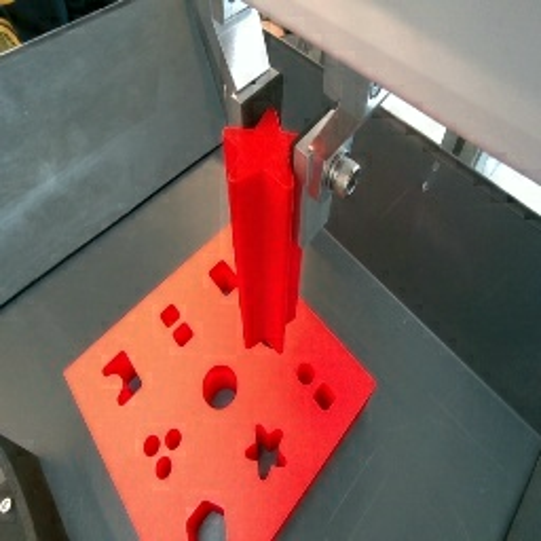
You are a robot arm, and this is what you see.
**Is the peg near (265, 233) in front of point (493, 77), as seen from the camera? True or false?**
false

